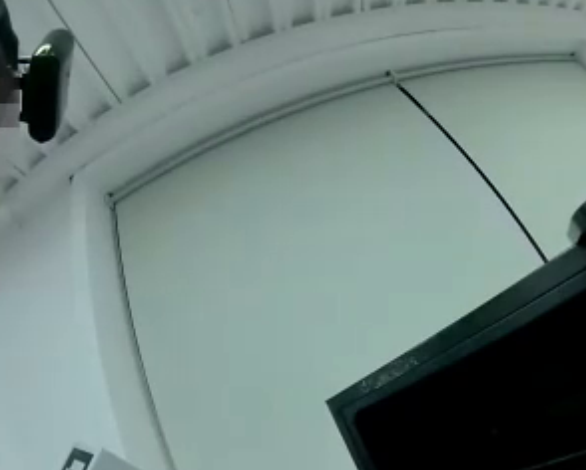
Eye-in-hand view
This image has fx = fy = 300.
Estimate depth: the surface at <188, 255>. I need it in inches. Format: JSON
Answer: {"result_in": 52.9}
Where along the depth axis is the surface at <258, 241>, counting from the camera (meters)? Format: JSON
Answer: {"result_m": 1.290}
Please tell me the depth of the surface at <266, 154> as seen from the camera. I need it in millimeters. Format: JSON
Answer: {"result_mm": 1545}
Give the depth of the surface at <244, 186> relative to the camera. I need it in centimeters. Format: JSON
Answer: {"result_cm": 146.7}
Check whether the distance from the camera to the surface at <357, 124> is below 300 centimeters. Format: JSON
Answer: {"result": true}
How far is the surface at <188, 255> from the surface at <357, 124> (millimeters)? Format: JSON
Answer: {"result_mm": 1022}
